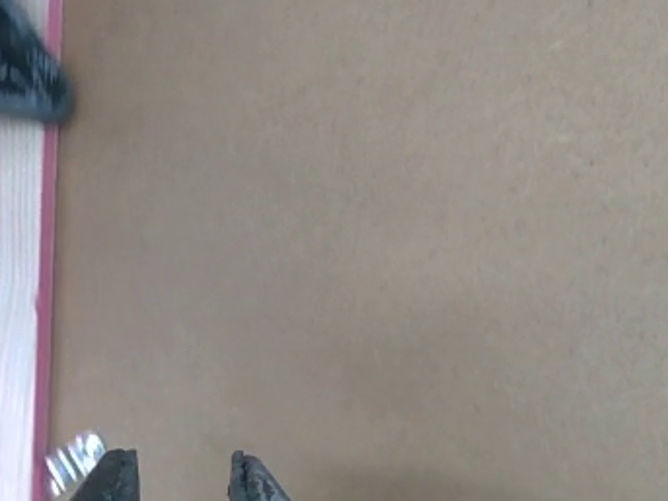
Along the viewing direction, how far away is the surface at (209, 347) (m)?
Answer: About 0.21 m from the camera.
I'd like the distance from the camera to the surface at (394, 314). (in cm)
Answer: 20 cm.
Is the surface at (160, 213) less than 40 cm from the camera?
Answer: yep
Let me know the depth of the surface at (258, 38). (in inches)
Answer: I'd say 8 in.
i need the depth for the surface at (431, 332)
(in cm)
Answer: Roughly 20 cm from the viewpoint.
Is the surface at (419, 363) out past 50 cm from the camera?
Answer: nope
